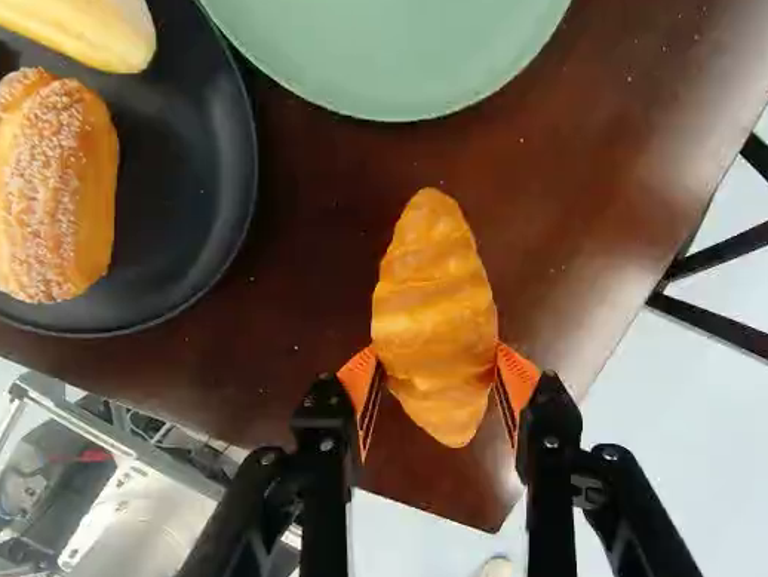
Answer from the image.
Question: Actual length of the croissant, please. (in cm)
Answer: 12.4 cm.

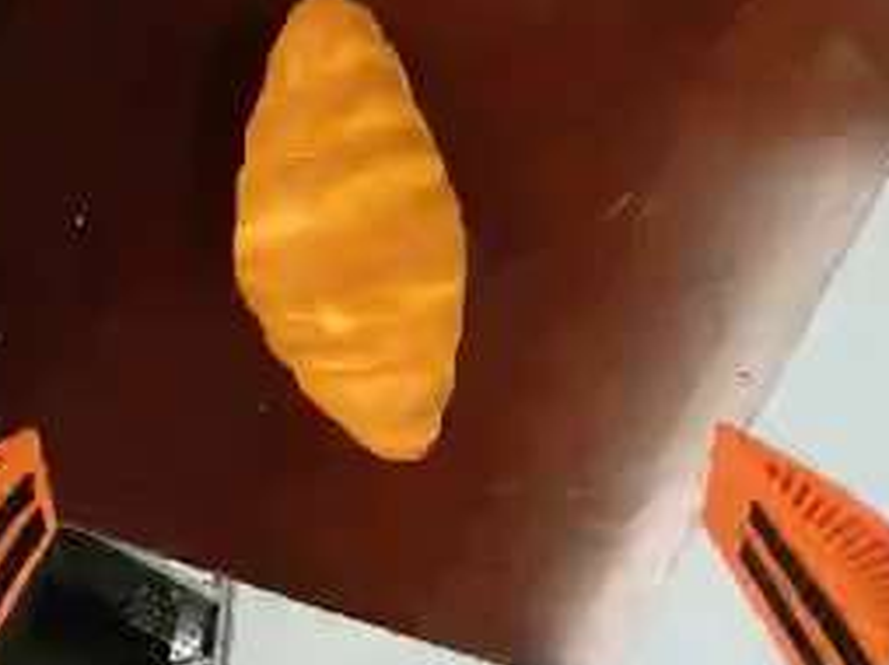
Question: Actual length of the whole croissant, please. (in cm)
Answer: 12.3 cm.

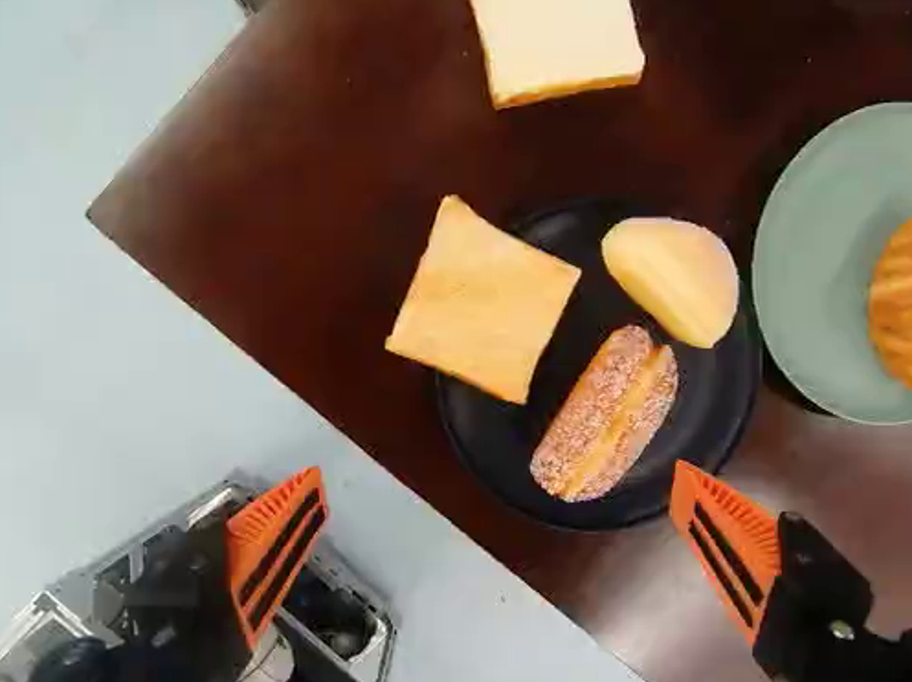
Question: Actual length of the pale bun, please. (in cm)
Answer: 10.2 cm.

